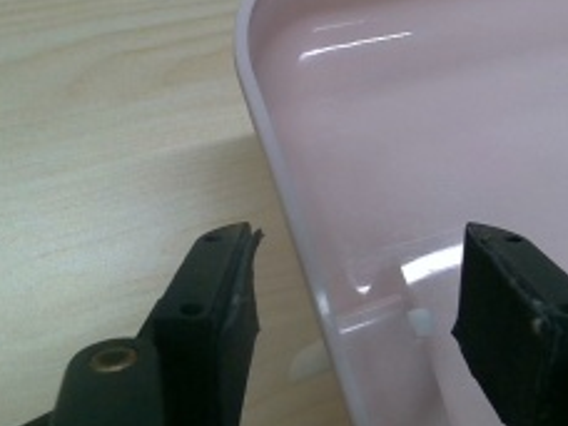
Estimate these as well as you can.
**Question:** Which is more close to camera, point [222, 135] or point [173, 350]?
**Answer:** Point [173, 350].

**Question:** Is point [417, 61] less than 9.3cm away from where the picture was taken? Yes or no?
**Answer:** No.

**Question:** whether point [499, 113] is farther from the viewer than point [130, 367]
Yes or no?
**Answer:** Yes.

